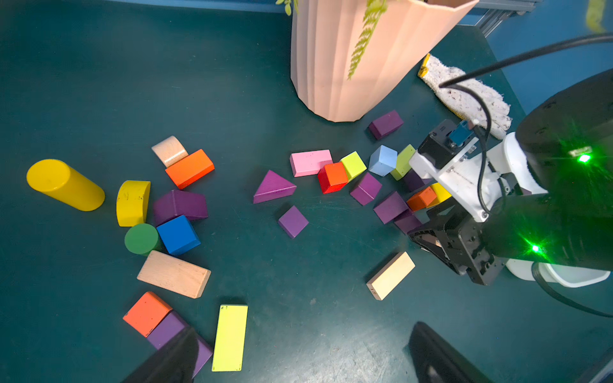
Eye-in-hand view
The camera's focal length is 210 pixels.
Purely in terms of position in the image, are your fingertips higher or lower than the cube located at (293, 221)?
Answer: lower
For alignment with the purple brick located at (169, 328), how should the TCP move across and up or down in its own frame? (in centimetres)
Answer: left by 13.5 cm and down by 11.1 cm
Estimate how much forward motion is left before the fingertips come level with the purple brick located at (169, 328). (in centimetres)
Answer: 8.0 cm
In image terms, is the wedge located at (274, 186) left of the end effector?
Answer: yes
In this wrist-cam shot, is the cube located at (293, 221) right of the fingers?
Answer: no
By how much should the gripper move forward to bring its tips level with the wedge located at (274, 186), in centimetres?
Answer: 18.9 cm
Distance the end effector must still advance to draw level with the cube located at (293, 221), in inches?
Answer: 7.0 in
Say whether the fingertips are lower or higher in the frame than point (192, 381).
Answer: higher
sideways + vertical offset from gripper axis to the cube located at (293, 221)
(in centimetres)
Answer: left by 1.1 cm and down by 5.2 cm
